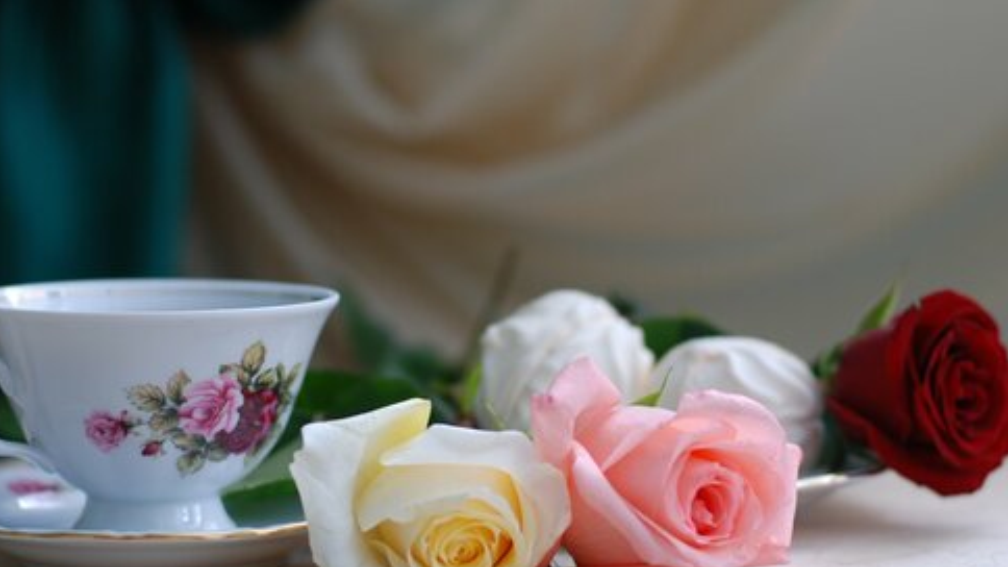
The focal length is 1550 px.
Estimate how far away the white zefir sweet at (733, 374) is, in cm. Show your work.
Edges: (654, 367), (822, 441)
Real size ≈ 7.8 cm
Size in the image = √((822 − 654)² + (441 − 367)²) = 184 px
Distance from the camera = focal length × real size / size in the image = 1550 × 7.8 / 184 = 65.7 cm
